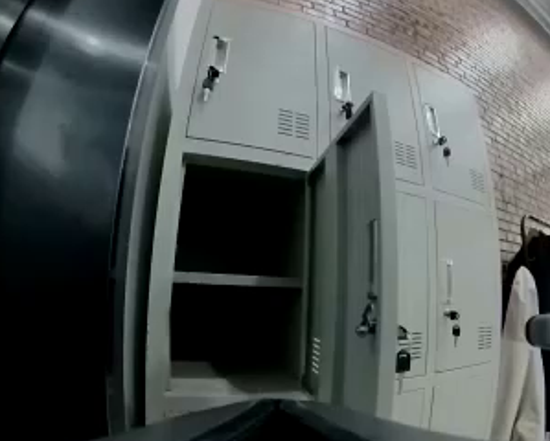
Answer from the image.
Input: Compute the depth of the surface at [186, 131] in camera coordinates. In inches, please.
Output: 19.4
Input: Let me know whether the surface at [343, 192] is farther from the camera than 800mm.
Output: no
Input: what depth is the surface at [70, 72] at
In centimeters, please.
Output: 28.0
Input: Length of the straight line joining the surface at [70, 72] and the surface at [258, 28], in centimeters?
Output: 46.6
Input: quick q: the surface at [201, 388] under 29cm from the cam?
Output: no
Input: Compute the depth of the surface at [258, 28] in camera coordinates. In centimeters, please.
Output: 60.6
